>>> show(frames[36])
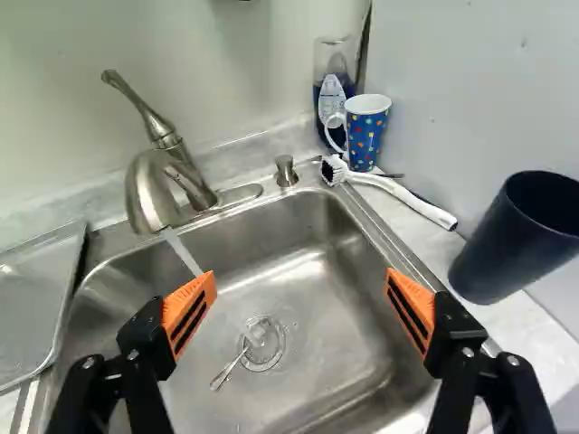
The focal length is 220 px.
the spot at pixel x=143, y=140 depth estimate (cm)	44.2
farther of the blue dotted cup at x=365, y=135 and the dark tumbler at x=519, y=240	blue dotted cup
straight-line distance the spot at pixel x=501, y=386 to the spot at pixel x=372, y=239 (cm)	29.8
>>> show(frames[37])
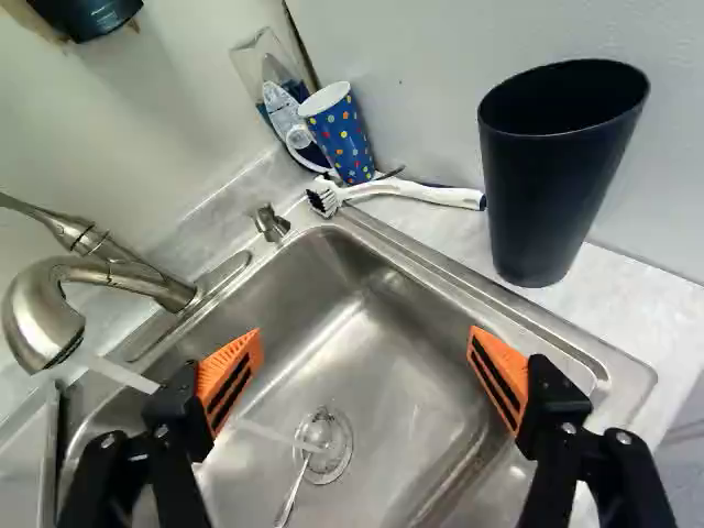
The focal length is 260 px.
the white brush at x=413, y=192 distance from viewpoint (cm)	38.8
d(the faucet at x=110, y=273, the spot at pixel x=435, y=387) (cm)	47.5
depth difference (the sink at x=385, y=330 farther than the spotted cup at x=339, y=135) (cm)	12.0
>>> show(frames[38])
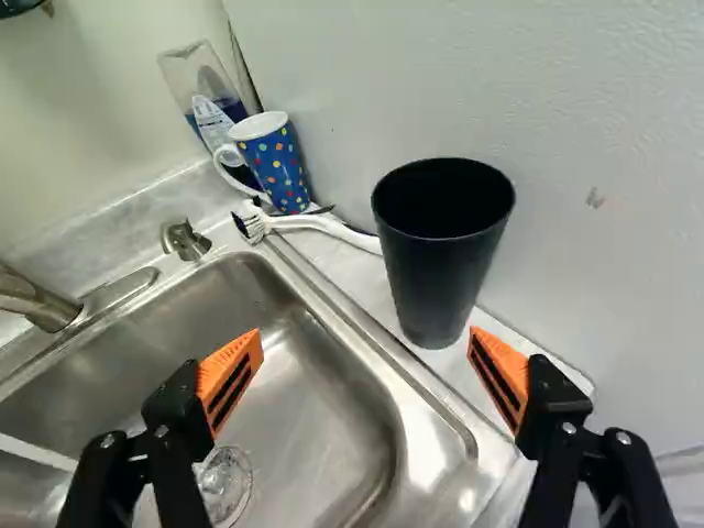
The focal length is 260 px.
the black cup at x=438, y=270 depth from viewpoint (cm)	16.5
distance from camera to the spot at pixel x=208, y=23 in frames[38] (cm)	38.2
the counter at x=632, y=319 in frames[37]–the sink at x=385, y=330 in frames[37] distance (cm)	35.6
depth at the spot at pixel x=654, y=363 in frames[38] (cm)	17.9
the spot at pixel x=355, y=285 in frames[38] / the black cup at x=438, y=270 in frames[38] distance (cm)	18.9
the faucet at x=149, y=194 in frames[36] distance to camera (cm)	22.5
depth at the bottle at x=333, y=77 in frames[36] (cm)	42.4
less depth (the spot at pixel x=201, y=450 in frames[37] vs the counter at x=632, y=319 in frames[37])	spot at pixel x=201, y=450 in frames[37]
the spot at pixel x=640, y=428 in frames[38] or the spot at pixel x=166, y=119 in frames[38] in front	spot at pixel x=640, y=428 in frames[38]
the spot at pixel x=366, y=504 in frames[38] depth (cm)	33.8
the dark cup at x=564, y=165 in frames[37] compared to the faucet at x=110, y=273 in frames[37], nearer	dark cup
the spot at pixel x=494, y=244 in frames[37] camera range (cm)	25.4
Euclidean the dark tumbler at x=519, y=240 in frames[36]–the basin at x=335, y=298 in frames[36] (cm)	38.9
